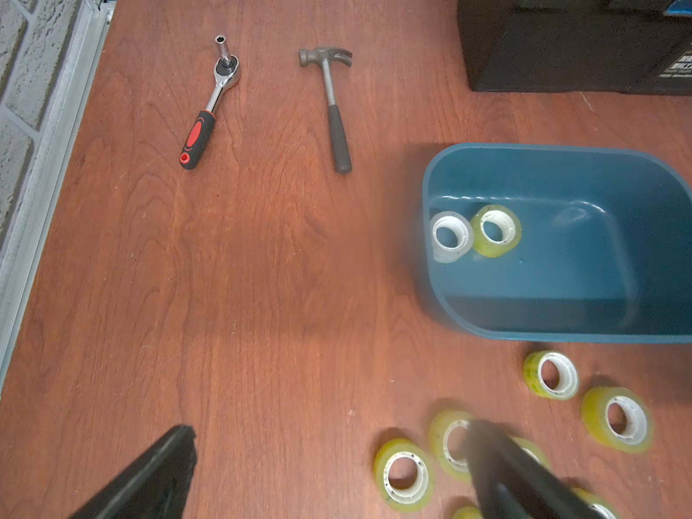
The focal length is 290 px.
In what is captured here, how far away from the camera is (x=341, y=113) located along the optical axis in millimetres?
361

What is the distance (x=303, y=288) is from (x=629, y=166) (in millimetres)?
329

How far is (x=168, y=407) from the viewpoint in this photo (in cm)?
25.2

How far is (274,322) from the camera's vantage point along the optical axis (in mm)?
280

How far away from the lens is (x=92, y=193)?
30.9cm

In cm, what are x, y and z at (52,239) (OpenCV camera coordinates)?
(-30.7, -1.9, 29.2)

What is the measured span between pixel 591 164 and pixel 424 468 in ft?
0.995

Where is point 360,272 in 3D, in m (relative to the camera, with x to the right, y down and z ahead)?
(0.014, 0.013, 0.301)

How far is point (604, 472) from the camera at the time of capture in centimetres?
26.1

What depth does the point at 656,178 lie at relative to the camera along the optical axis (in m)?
0.284

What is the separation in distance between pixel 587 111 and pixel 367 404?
16.98 inches

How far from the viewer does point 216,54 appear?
37.8 centimetres

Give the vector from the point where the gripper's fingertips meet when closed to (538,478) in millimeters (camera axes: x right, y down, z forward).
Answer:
(49, -5, -26)

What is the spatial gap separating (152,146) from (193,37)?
164 mm

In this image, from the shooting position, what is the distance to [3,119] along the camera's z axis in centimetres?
32.1

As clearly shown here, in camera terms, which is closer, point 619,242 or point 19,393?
point 19,393

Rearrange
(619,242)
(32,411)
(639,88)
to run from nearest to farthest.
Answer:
(32,411) < (619,242) < (639,88)

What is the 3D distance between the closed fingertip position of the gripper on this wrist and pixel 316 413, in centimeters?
18.4

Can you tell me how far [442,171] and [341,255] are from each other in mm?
126

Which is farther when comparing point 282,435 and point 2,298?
point 2,298

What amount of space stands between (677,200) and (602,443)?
21.6cm

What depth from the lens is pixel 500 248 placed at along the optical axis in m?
0.301

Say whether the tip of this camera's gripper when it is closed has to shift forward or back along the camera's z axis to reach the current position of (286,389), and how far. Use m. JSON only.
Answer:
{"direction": "forward", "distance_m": 0.169}

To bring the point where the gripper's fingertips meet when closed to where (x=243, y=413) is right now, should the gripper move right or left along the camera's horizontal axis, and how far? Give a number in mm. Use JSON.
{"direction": "left", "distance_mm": 88}

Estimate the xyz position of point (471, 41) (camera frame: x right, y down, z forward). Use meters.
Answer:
(0.154, -0.252, 0.373)

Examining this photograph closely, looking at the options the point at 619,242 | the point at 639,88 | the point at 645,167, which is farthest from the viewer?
the point at 639,88

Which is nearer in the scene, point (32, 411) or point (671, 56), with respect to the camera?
point (32, 411)
